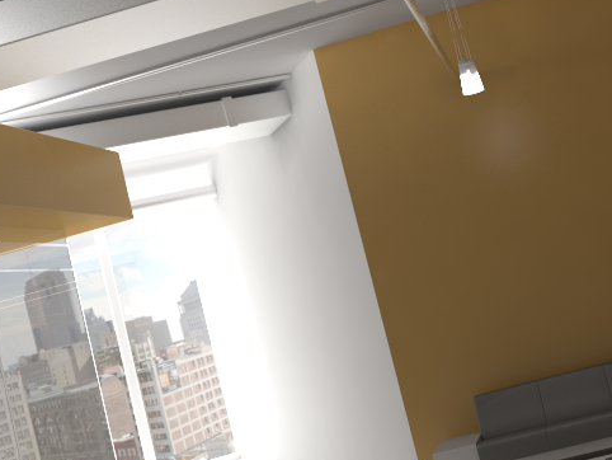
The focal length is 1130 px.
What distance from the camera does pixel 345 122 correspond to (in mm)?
11379

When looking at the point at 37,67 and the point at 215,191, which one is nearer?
the point at 37,67

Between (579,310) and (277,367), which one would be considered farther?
(277,367)

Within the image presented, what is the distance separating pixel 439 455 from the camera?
395 inches

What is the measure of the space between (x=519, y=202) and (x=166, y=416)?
933 cm

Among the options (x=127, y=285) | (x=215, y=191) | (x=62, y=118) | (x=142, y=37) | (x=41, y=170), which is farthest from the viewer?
(x=127, y=285)

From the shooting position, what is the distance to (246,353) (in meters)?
16.9

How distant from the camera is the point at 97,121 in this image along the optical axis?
1237cm

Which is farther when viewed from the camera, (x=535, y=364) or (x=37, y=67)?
(x=535, y=364)

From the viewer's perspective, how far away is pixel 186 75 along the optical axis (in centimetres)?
1129

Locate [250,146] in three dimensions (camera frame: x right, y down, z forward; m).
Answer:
(-0.70, -1.06, 14.40)

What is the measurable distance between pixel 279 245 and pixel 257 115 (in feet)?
7.28

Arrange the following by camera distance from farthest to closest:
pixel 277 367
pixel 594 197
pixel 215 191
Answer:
pixel 215 191
pixel 277 367
pixel 594 197

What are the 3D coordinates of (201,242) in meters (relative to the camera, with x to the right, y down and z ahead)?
(-1.67, 0.19, 18.25)

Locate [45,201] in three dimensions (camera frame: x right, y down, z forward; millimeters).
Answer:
(-2196, -247, 9704)

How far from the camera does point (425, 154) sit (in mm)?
11183

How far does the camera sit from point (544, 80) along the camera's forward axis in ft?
35.9

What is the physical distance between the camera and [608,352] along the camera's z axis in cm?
1073

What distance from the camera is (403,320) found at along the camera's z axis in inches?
440

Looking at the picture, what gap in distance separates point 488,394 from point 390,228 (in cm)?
190

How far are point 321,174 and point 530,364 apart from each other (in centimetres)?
298

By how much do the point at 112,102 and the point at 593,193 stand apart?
495 cm

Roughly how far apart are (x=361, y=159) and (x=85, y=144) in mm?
2897
